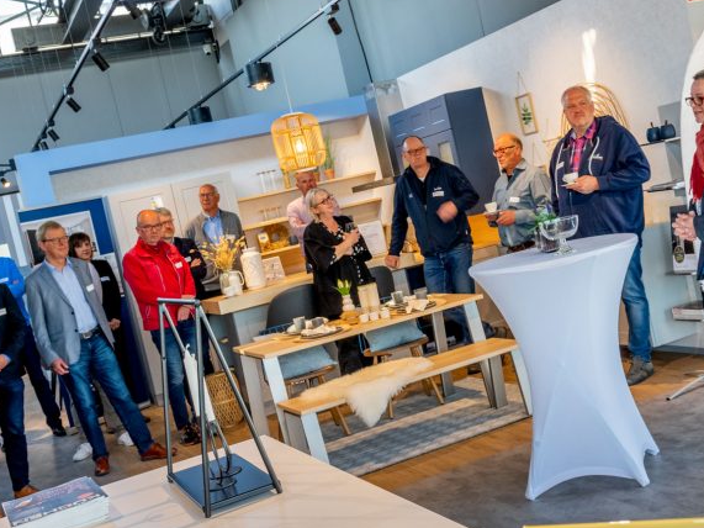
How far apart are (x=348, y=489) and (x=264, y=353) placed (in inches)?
136

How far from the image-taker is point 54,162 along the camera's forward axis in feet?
34.7

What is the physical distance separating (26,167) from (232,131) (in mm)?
2246

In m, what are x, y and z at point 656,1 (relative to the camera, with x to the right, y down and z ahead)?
(2.00, -1.73, 6.35)

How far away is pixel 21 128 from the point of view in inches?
712

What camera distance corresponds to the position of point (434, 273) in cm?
742

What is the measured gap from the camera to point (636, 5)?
6.58 meters

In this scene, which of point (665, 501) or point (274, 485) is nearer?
point (274, 485)

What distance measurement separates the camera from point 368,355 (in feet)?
22.7

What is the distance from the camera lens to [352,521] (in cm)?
203

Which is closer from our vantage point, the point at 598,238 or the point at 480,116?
the point at 598,238

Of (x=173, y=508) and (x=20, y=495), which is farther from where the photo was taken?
(x=20, y=495)

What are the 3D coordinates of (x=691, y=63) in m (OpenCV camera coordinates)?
(1.92, -1.14, 5.45)

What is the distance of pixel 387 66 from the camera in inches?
468

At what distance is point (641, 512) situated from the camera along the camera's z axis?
152 inches

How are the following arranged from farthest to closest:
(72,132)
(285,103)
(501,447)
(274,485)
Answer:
1. (72,132)
2. (285,103)
3. (501,447)
4. (274,485)

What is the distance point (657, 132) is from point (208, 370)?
4.15 metres

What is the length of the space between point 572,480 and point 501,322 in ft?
12.7

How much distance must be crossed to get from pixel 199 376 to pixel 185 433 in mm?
5222

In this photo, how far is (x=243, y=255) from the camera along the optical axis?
811cm

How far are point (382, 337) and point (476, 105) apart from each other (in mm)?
3102

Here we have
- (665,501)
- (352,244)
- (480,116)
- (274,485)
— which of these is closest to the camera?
(274,485)

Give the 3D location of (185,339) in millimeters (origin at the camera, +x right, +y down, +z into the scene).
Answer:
(-1233, 566, 7426)
